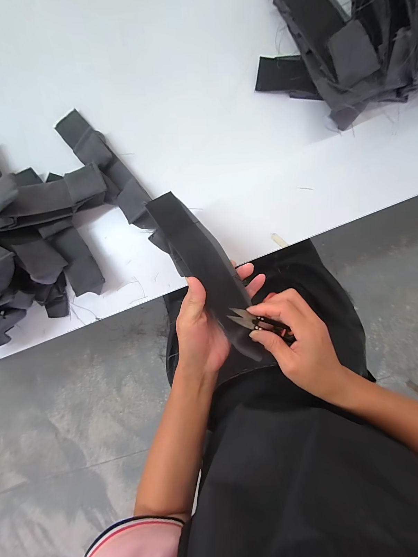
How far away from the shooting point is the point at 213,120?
1.084ft

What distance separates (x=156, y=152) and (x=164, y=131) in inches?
1.27

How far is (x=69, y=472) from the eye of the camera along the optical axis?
150.9cm

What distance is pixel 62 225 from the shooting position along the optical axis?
0.333 m

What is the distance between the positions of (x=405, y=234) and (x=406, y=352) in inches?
21.64

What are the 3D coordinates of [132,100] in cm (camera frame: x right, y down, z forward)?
(-11.5, -26.7, 33.9)

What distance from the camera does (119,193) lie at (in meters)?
0.333

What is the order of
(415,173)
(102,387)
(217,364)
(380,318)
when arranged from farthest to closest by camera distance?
1. (102,387)
2. (380,318)
3. (415,173)
4. (217,364)

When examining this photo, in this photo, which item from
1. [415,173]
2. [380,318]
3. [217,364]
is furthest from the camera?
[380,318]

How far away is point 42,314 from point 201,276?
31.2cm

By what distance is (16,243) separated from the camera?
0.997 ft

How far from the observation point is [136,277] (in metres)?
0.368

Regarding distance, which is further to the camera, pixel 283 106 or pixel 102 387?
pixel 102 387

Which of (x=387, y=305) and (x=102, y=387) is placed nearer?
(x=387, y=305)

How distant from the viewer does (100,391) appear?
52.64 inches

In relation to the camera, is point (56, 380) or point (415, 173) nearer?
point (415, 173)

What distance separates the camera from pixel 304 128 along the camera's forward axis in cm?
32.1

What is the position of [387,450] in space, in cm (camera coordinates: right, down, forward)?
(15.3, 14.8, 19.4)

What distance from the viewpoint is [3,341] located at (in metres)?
0.363

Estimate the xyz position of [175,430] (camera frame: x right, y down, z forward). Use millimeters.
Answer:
(-39, 178, 264)

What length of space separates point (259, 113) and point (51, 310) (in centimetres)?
45.6

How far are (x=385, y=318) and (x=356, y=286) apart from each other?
194 millimetres

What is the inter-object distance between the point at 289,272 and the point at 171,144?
0.282 metres
